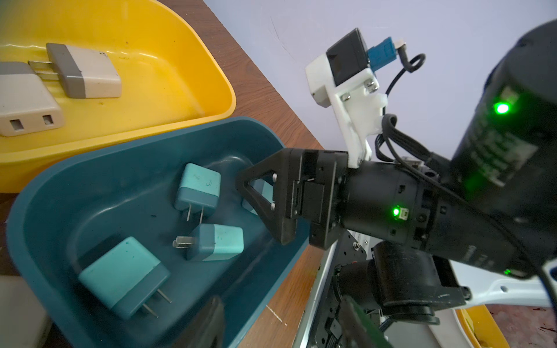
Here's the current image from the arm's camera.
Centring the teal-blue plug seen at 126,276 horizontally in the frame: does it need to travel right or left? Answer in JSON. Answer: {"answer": "right"}
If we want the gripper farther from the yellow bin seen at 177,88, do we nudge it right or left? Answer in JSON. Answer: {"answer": "right"}
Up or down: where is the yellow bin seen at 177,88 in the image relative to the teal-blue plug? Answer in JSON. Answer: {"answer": "up"}
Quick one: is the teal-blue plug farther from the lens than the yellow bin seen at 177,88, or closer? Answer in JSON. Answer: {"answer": "closer"}
